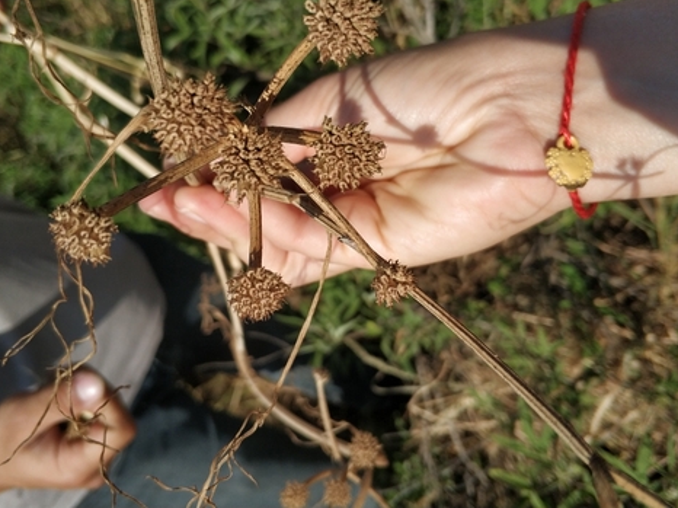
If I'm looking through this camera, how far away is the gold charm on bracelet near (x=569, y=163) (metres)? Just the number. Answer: 0.25
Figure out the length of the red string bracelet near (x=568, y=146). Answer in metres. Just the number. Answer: 0.06
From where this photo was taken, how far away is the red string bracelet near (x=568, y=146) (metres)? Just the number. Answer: 0.25
